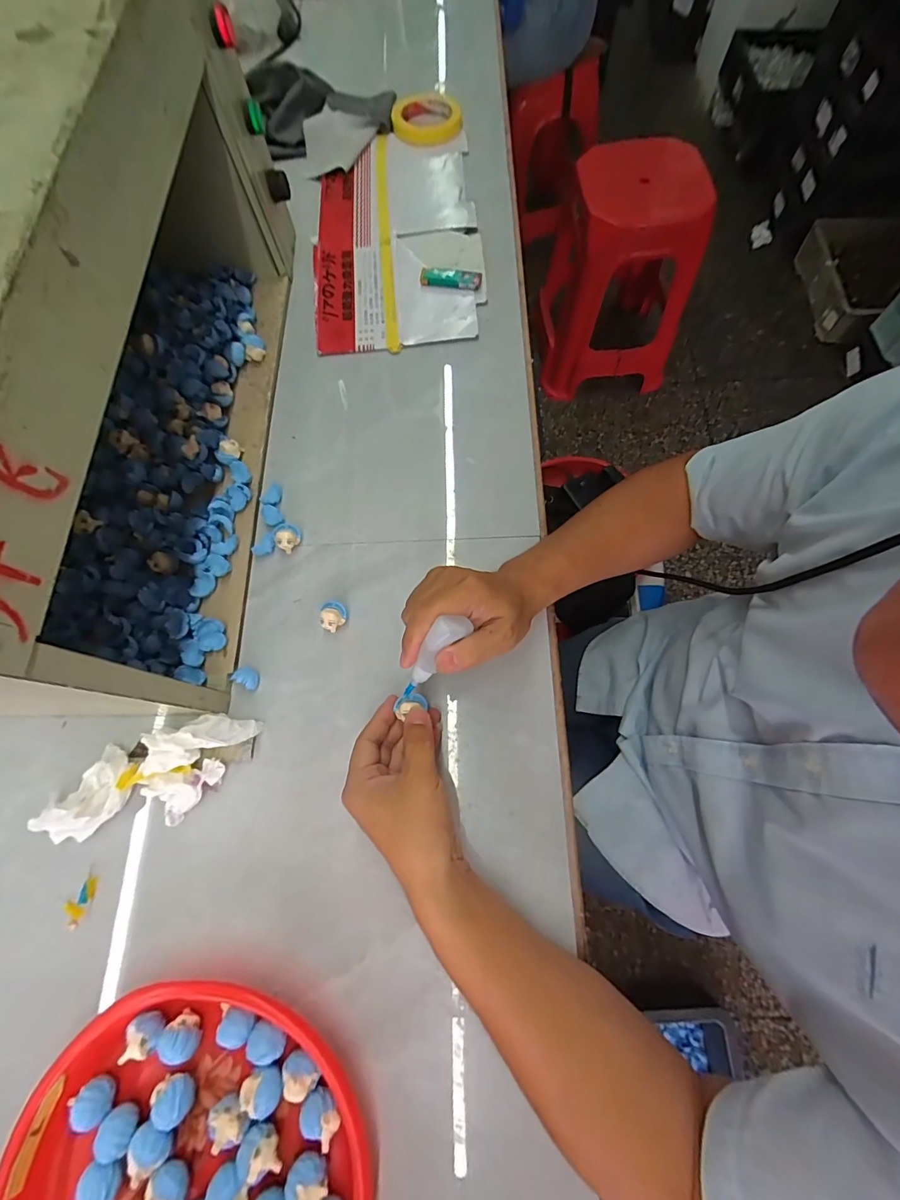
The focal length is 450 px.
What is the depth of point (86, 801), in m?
0.39
